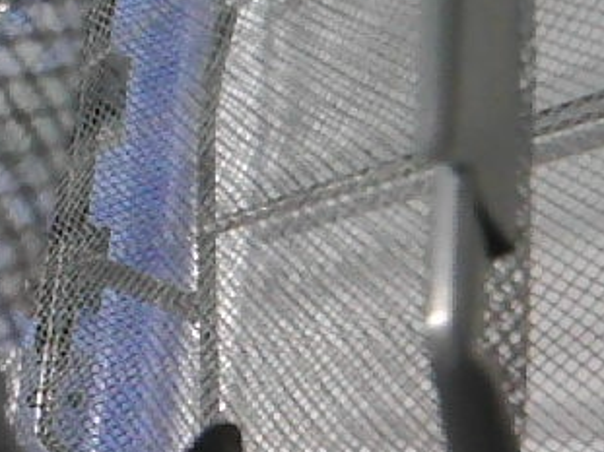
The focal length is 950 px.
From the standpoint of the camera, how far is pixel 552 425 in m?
0.241

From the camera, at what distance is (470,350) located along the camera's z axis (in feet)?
0.278

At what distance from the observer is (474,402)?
0.282ft

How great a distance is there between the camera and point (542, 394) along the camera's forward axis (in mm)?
244

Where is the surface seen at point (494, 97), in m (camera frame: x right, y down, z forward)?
(0.019, -0.013, 0.093)

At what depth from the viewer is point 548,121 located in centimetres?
25.0

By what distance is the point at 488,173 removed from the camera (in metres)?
0.090

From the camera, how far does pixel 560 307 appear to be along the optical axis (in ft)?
0.788

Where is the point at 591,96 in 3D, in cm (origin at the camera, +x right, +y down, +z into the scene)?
(7.4, -3.3, 23.8)

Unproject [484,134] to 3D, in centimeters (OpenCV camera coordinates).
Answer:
(1.8, -0.9, 9.1)

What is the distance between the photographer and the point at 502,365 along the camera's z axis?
0.094m

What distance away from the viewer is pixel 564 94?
0.246 meters
